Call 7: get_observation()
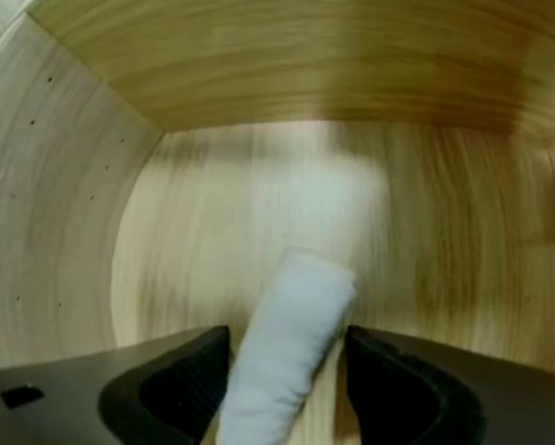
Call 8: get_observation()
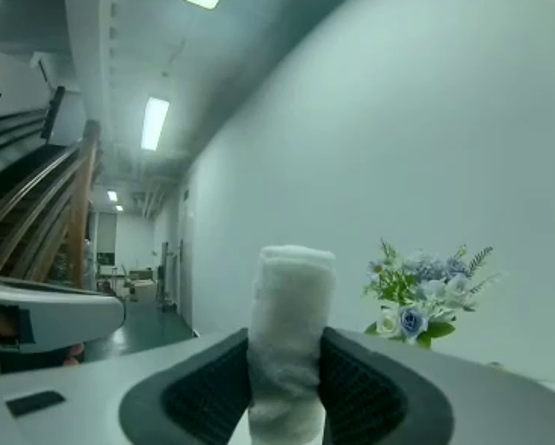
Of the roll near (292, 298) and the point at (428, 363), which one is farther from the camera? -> roll near (292, 298)
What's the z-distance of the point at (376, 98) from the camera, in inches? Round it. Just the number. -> 26
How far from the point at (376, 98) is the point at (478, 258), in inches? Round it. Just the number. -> 24
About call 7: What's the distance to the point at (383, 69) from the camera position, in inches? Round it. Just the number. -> 3
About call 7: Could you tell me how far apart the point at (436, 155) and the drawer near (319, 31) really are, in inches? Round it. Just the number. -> 3
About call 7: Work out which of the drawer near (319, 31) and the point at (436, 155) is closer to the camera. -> drawer near (319, 31)
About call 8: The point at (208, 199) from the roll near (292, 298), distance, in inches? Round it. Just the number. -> 87
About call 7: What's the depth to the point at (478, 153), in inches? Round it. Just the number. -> 4
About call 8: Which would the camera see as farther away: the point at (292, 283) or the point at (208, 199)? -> point at (208, 199)
